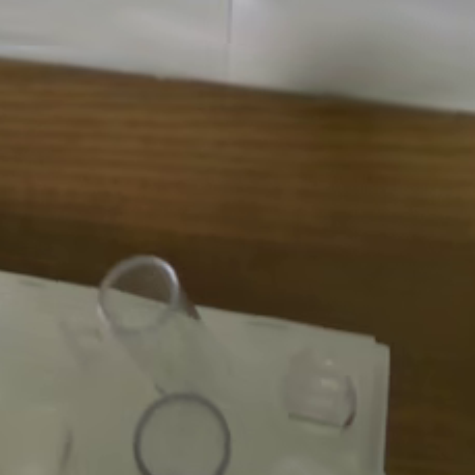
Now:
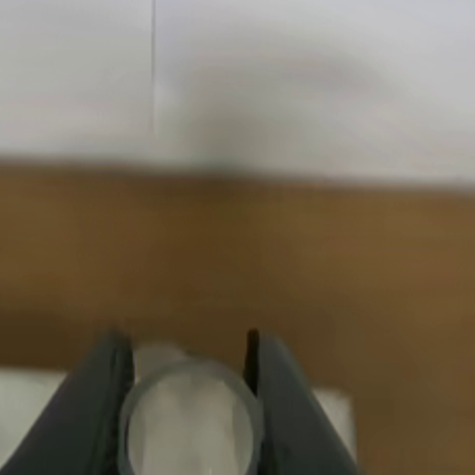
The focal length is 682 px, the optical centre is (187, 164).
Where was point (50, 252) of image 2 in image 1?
[110, 166]
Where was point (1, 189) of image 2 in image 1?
[67, 98]
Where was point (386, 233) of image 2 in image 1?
out of view
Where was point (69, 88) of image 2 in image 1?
out of view
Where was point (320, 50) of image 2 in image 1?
out of view
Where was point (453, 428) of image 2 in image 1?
out of view
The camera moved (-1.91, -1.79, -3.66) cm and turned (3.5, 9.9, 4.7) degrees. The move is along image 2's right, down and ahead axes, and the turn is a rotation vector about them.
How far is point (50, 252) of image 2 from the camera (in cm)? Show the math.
Same point in image 1: (110, 166)
Lens distortion: small
Corrected for the turn = (110, 166) rotated by (-3.5, -9.9, -4.7) degrees = (-11, 220)
Shift in x = -11 - 50 = -61 px
Pixels from centre = -11 - 187 = -198 px
Depth = (focal length · move right - pixels from centre · move ahead) / shift = (682 · (-1.91) - (-198) · (-3.66)) / (-61) = (-1302.62 - 724.68) / (-61) = -2027.3 / (-61) = 33.2 cm
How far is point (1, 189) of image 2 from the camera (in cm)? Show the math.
Same point in image 1: (67, 98)
Lens distortion: small
Corrected for the turn = (67, 98) rotated by (-3.5, -9.9, -4.7) degrees = (-62, 153)
Shift in x = -62 - 1 = -63 px
Pixels from centre = -62 - 187 = -249 px
Depth = (focal length · move right - pixels from centre · move ahead) / shift = (682 · (-1.91) - (-249) · (-3.66)) / (-63) = (-1302.62 - 911.34) / (-63) = -2213.96 / (-63) = 35.1 cm
